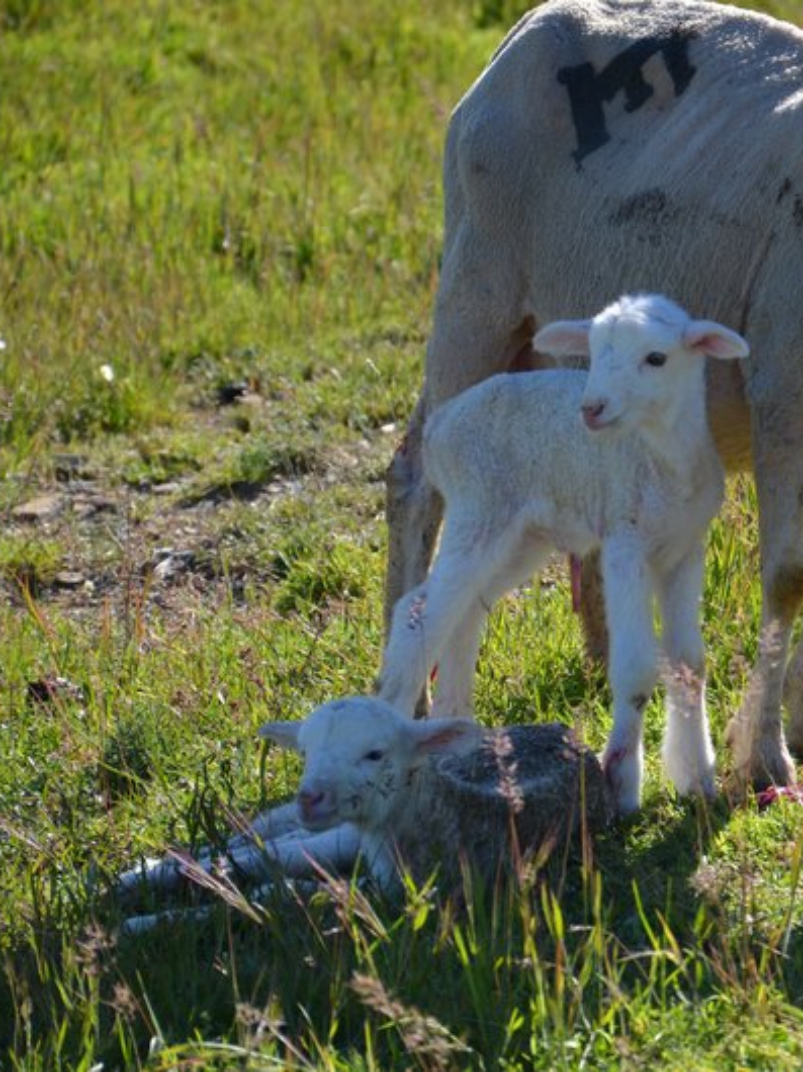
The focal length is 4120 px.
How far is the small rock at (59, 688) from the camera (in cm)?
1293.7
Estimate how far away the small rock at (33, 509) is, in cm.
1675.0
